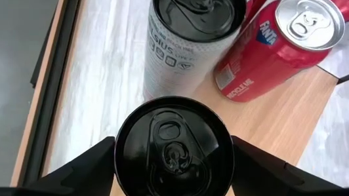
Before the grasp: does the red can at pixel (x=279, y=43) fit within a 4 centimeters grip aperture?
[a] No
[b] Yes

a

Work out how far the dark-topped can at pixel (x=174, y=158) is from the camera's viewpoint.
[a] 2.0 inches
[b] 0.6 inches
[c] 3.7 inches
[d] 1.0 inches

c

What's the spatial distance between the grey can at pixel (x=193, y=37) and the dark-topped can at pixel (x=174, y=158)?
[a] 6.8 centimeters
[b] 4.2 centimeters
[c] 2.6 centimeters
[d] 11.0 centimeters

a

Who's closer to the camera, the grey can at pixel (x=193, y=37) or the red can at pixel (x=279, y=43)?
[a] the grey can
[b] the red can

a

